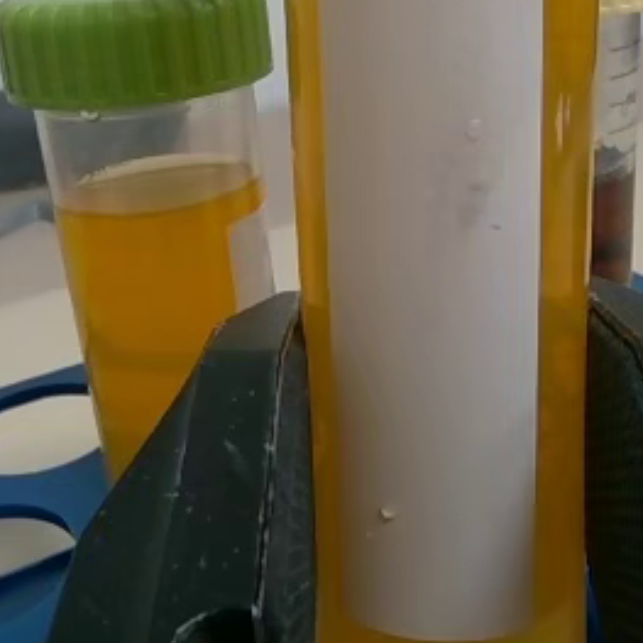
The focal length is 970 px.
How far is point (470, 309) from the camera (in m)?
0.075
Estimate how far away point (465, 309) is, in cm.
7.5
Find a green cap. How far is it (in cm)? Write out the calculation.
Location: (116, 45)
Opposite edges: (1, 60), (267, 22)
Size in the image = √((267 − 1)² + (60 − 22)²) = 269 px
Physical size ≈ 3.5 cm
Distance from the camera = focal length × physical size / size in the image = 970 × 3.5 / 269 = 12.6 cm
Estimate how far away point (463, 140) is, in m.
0.073
